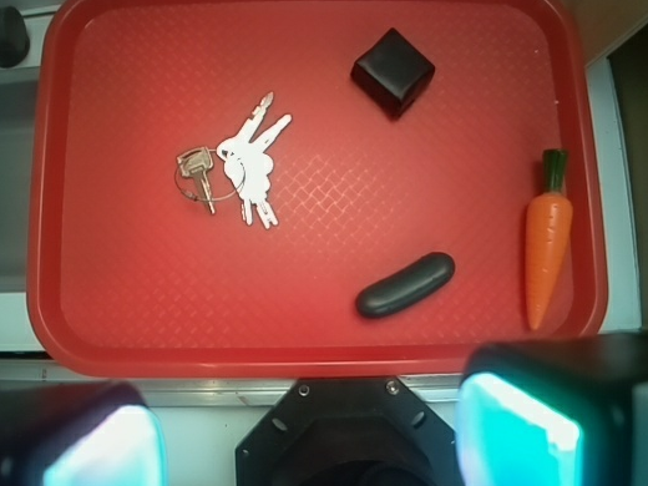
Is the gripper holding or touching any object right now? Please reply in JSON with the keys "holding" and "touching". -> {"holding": null, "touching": null}
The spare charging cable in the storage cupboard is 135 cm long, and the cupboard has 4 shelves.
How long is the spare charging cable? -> The spare charging cable is 135 cm long.
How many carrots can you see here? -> Just one
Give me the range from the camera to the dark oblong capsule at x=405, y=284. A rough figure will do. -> Approximately 29cm.
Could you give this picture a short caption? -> Assorted objects on a red tray
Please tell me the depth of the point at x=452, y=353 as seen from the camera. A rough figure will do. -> Looks like 29cm.
